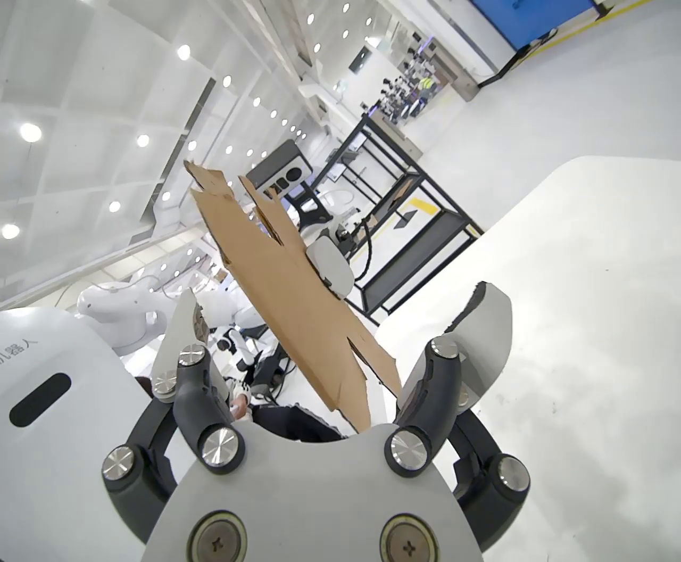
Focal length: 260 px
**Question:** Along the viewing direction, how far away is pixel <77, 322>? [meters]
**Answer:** It's 0.344 m away.

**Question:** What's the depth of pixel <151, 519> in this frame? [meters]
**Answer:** Close to 0.054 m.

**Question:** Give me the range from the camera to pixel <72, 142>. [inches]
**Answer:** The depth is 118.5 in.

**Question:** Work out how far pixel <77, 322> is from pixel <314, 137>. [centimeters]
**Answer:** Just about 654.6 cm.

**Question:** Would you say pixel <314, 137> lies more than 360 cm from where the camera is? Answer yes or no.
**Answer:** Yes

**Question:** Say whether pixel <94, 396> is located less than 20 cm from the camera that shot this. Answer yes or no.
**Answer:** No

